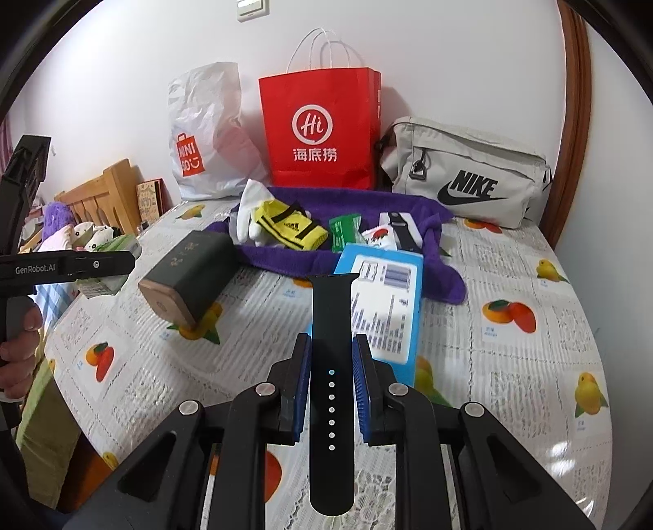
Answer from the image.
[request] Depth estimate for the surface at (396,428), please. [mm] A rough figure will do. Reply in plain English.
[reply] Close to 65 millimeters.
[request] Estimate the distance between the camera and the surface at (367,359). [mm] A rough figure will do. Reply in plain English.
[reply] Its depth is about 97 millimeters.
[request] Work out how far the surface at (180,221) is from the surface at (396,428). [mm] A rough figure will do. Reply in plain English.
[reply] Just about 578 millimeters.
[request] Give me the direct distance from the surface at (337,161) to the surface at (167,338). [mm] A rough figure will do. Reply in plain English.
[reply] Somewhere around 428 millimeters.
